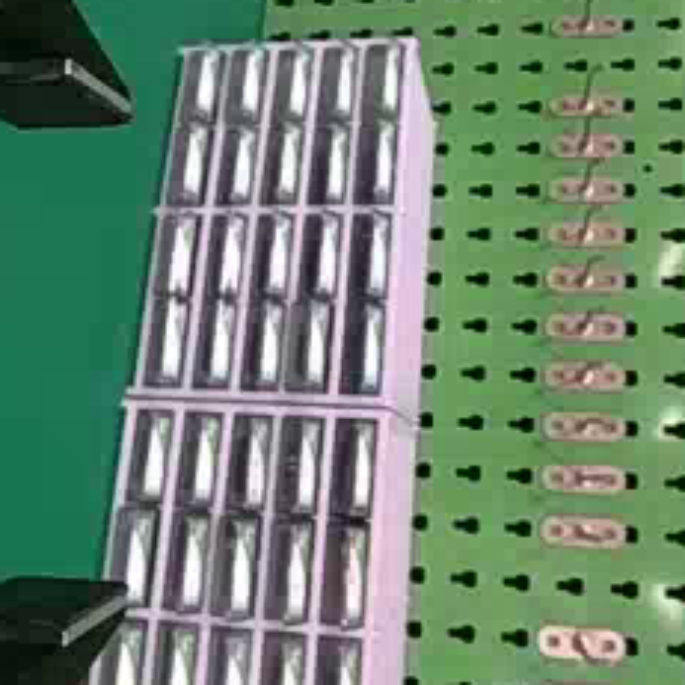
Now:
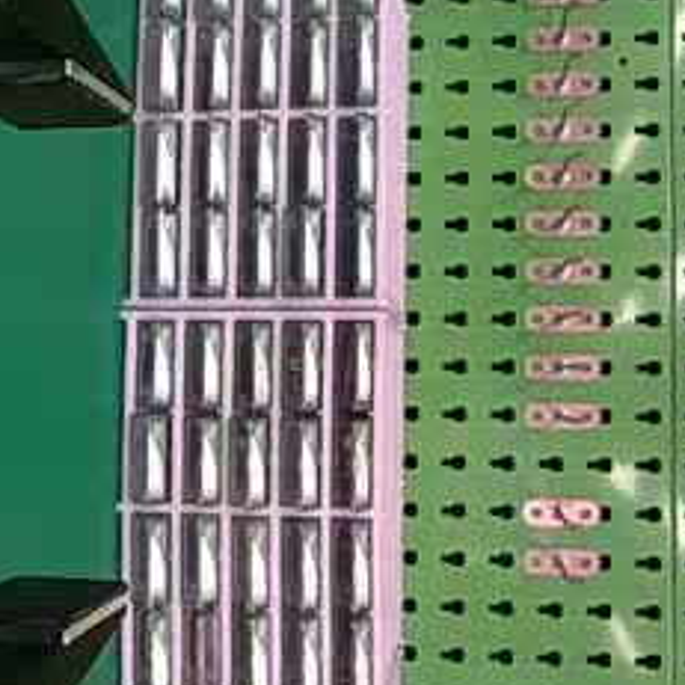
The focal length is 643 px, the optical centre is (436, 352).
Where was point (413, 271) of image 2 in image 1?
[429, 371]
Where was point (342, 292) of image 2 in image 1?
[346, 389]
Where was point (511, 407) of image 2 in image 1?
[527, 520]
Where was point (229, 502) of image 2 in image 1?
[211, 611]
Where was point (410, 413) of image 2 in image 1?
[419, 522]
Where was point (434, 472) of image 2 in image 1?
[442, 589]
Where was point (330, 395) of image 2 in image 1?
[327, 498]
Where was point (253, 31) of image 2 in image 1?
[277, 133]
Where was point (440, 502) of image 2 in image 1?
[447, 623]
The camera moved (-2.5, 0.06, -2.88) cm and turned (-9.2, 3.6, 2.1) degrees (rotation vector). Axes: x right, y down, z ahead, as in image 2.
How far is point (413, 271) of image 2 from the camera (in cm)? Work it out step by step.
Same point in image 1: (429, 371)
Lens distortion: small
Without the rotation = (429, 371) rotated by (9.2, -3.6, -2.1) degrees = (387, 268)
Parallax in x = 387 − 413 = -26 px
Pixels from centre = 387 − 436 = -49 px
Depth = (focal length × move right − pixels from centre × move ahead) / parallax = (643 × (-2.5) − (-49) × (-2.88)) / (-26) = (-1607.5 − 141.12) / (-26) = -1748.62 / (-26) = 67.3 cm
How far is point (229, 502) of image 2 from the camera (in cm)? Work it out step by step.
Same point in image 1: (211, 611)
Lens distortion: small
Without the rotation = (211, 611) rotated by (9.2, -3.6, -2.1) degrees = (185, 510)
Parallax in x = 185 − 229 = -44 px
Pixels from centre = 185 − 436 = -251 px
Depth = (focal length × move right − pixels from centre × move ahead) / parallax = (643 × (-2.5) − (-251) × (-2.88)) / (-44) = (-1607.5 − 722.88) / (-44) = -2330.38 / (-44) = 53.0 cm
